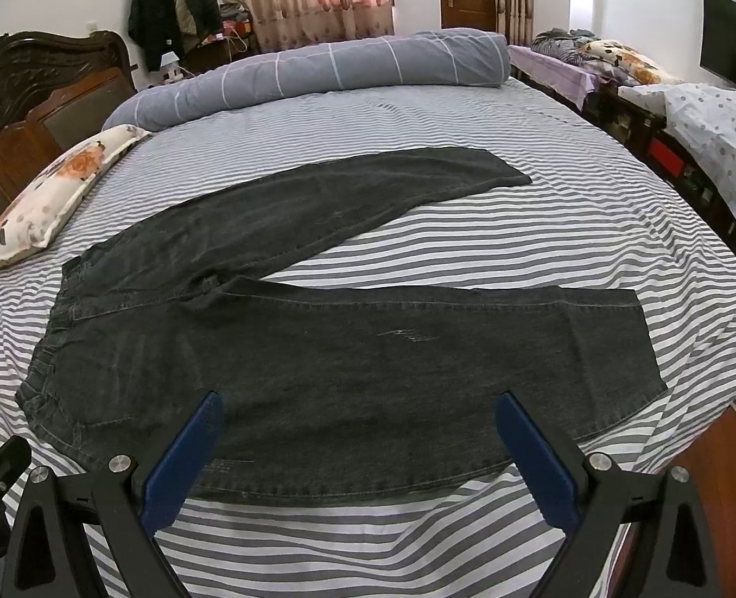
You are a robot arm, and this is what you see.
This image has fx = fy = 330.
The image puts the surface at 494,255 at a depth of 38.7 cm.
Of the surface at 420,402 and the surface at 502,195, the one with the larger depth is the surface at 502,195.
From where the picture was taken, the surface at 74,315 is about 36.9 cm away.
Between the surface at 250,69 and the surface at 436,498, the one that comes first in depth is the surface at 436,498.
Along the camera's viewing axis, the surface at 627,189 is 50.7 cm out.
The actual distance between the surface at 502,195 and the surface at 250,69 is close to 99.8 cm.
